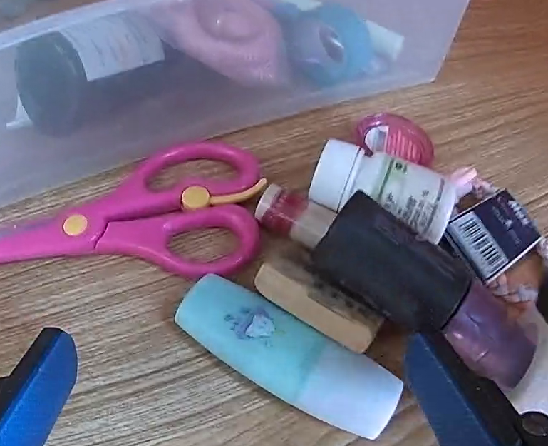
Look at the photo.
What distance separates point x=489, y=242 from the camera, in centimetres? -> Point x=489, y=242 sits about 15.0 cm away.
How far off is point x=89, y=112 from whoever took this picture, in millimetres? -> That's 141 mm.
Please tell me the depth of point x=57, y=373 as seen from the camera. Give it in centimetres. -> I'd estimate 9.3 cm.
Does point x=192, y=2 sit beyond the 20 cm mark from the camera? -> no
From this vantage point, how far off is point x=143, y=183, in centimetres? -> I'd estimate 16.2 cm.
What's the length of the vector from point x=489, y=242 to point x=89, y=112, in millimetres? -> roughly 152 mm
